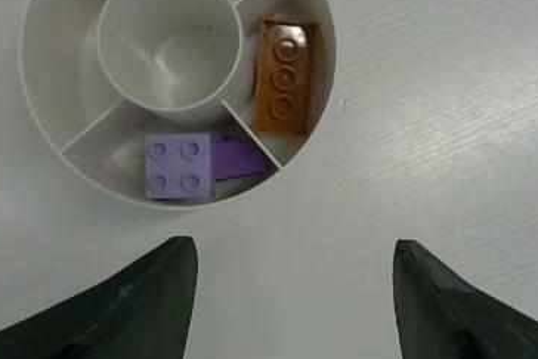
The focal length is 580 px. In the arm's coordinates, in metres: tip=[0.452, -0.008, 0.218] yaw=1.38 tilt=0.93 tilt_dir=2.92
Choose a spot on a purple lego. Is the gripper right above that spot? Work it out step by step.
Purple lego: pixel (178, 157)
Spot straight below the gripper: (292, 226)
Error right in the image ≈ -0.055 m
Error up in the image ≈ 0.037 m
Image right, in the arm's axes = (cos(yaw), sin(yaw)) = (cos(1.38), sin(1.38)) = (0.190, 0.982)
Image up, in the arm's axes = (-sin(yaw), cos(yaw)) = (-0.982, 0.190)
Move = error right × image right + error up × image up = -0.055 × (0.190, 0.982) + 0.037 × (-0.982, 0.190) = (-0.047, -0.047) m
New position = tip + move = (0.452, -0.008) + (-0.047, -0.047) = (0.405, -0.055) m
Distance to move = √((-0.047)² + (-0.047)²) = 0.066 m
Lined up (within 0.02 m)? 0.066 ≥ 0.02, so no
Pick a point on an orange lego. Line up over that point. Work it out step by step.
Orange lego: pixel (285, 52)
Spot straight below the gripper: (292, 226)
Error right in the image ≈ -0.003 m
Error up in the image ≈ 0.097 m
Image right, in the arm's axes = (cos(yaw), sin(yaw)) = (cos(1.38), sin(1.38)) = (0.190, 0.982)
Image up, in the arm's axes = (-sin(yaw), cos(yaw)) = (-0.982, 0.190)
Move = error right × image right + error up × image up = -0.003 × (0.190, 0.982) + 0.097 × (-0.982, 0.190) = (-0.096, 0.015) m
New position = tip + move = (0.452, -0.008) + (-0.096, 0.015) = (0.356, 0.007) m
Distance to move = √((-0.096)² + 0.015²) = 0.097 m
Already lined up (within 0.02 m)? 0.097 ≥ 0.02, so no
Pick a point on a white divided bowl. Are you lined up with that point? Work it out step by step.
White divided bowl: pixel (148, 8)
Spot straight below the gripper: (292, 226)
Error right in the image ≈ -0.068 m
Error up in the image ≈ 0.107 m
Image right, in the arm's axes = (cos(yaw), sin(yaw)) = (cos(1.38), sin(1.38)) = (0.190, 0.982)
Image up, in the arm's axes = (-sin(yaw), cos(yaw)) = (-0.982, 0.190)
Move = error right × image right + error up × image up = -0.068 × (0.190, 0.982) + 0.107 × (-0.982, 0.190) = (-0.118, -0.046) m
New position = tip + move = (0.452, -0.008) + (-0.118, -0.046) = (0.334, -0.054) m
Distance to move = √((-0.118)² + (-0.046)²) = 0.127 m
Lined up (within 0.02 m)? 0.127 ≥ 0.02, so no
